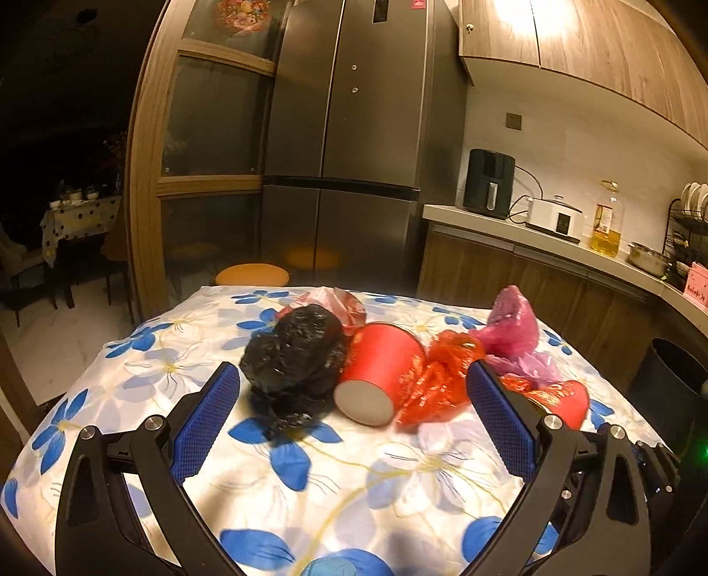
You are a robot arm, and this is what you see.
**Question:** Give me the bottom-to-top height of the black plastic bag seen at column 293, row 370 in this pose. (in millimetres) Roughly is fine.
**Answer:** approximately 92 mm

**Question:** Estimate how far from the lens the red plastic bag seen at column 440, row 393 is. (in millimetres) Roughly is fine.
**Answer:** approximately 217 mm

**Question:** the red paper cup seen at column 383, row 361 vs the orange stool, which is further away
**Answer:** the orange stool

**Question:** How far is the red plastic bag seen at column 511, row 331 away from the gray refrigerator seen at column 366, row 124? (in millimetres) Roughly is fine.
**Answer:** approximately 811 mm

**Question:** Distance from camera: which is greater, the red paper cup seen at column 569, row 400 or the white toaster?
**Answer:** the white toaster

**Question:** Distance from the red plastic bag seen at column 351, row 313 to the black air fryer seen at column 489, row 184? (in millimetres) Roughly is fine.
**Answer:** approximately 1018 mm

